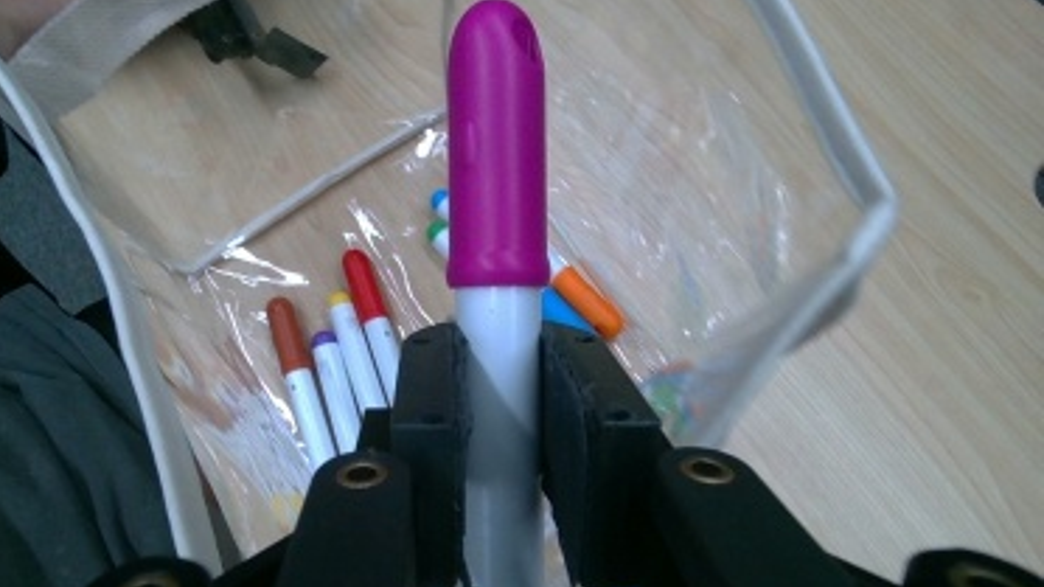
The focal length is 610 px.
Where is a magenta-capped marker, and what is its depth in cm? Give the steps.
Location: (495, 66)
Endpoints: (450, 144), (545, 144)
Span in pixels = 545 - 450 = 95 px
Physical span ≈ 1.7 cm
Distance = focal length * physical span / span in pixels = 610 * 1.7 / 95 = 10.9 cm
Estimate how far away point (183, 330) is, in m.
0.36
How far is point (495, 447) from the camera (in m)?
0.10
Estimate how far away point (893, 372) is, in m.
0.33
